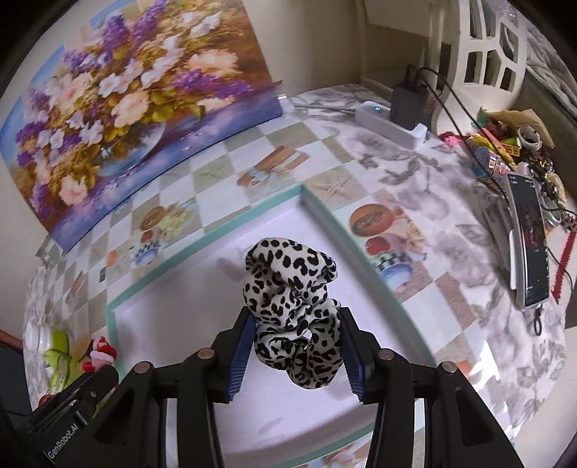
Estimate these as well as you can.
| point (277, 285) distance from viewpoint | 10.6 centimeters. |
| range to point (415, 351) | 15.6 centimeters. |
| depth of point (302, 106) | 35.5 centimeters. |
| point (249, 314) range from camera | 10.6 centimeters. |
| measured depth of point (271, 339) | 10.8 centimeters. |
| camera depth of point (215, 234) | 22.2 centimeters. |
